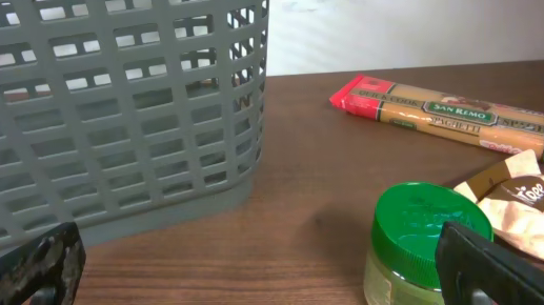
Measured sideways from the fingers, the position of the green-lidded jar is 9.8cm right.
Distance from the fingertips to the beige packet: 30.3cm.
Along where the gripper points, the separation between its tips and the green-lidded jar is 10.2cm.
